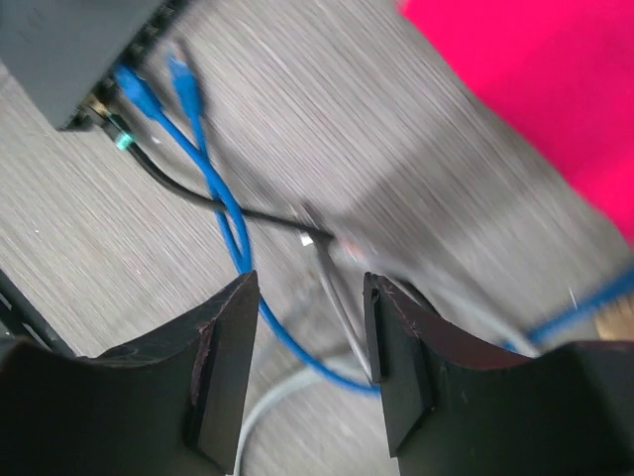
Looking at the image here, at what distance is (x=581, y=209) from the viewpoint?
0.197 meters

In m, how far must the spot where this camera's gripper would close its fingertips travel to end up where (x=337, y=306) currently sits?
0.096

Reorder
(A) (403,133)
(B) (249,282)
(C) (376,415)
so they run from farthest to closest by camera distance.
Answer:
1. (C) (376,415)
2. (A) (403,133)
3. (B) (249,282)

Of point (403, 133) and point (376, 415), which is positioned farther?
point (376, 415)

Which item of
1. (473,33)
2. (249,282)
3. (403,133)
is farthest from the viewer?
(403,133)

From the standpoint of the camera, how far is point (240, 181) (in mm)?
243

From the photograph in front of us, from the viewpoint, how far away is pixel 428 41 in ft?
0.647

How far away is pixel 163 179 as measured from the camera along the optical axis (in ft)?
0.777

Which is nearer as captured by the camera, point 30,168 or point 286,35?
point 286,35

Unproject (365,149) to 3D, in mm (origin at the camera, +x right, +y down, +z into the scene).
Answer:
(26, -50, 219)

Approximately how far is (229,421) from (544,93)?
0.194 metres

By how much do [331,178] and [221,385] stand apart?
0.152 m

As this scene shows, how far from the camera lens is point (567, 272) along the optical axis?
8.09 inches

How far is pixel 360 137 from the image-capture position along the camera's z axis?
218 millimetres

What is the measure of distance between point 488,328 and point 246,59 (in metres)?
0.210

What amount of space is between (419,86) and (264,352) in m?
0.194

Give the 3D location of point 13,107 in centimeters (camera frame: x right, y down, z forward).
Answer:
(-21.8, -9.3, 27.4)

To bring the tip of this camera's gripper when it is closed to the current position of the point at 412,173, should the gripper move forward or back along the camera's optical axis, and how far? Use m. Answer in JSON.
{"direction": "forward", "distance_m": 0.066}

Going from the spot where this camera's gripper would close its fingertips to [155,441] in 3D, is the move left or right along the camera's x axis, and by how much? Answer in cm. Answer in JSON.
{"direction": "left", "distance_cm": 2.4}

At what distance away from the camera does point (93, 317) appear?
0.303m

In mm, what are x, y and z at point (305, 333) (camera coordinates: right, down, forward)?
(-8, 63, 256)

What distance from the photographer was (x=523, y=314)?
0.217 metres

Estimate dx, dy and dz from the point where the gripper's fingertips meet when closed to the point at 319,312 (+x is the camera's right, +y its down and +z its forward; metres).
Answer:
(0.003, 0.030, 0.100)

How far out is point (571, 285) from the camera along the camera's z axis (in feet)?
0.677

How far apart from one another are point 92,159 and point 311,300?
0.181 m

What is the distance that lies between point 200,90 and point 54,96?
91 millimetres

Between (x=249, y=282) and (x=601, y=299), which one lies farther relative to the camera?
(x=601, y=299)
